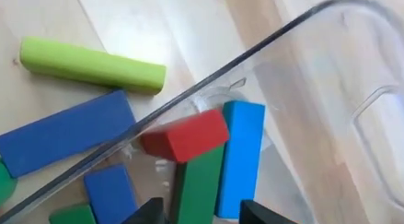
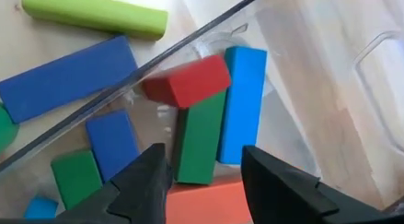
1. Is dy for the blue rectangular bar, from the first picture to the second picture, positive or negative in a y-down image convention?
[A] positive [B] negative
B
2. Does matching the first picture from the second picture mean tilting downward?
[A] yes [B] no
B
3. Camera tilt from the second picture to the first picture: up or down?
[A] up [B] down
A
